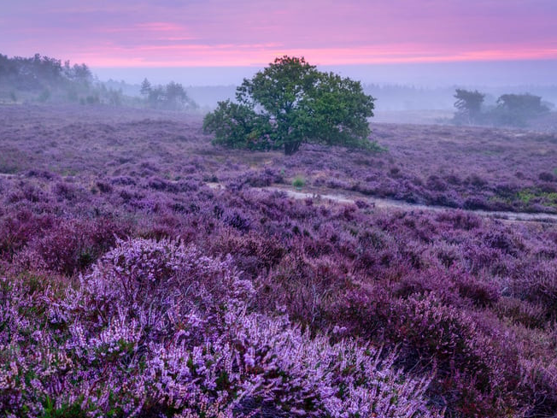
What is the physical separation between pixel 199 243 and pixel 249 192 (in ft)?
27.3

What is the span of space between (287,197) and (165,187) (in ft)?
15.8

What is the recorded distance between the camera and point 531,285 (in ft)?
19.4

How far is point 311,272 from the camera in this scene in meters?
5.14

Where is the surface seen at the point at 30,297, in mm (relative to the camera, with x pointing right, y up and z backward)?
(-1936, -686, -2882)

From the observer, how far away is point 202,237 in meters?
6.19

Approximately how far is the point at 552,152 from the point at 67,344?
46410mm

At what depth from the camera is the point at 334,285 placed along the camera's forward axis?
4.71 meters

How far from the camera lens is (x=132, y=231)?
5833 millimetres

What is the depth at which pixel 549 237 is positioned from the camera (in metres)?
12.3

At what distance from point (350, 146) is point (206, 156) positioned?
12.3 meters

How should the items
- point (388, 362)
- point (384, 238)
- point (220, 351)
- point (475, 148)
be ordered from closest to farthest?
point (220, 351) → point (388, 362) → point (384, 238) → point (475, 148)

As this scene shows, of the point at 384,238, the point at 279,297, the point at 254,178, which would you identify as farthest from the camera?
the point at 254,178

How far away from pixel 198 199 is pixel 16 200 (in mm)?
4755

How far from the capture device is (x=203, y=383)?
2.04 m

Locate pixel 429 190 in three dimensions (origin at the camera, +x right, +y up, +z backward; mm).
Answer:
(8016, 1002, -20404)

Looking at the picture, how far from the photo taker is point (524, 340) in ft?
13.2

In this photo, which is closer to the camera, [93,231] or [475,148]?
[93,231]

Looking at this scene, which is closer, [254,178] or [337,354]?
[337,354]

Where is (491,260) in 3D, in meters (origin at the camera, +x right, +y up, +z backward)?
(4.51, -1.09, -8.15)

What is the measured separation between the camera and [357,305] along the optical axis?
3776 millimetres

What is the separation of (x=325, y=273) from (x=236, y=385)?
10.5ft

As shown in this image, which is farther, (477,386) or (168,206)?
(168,206)
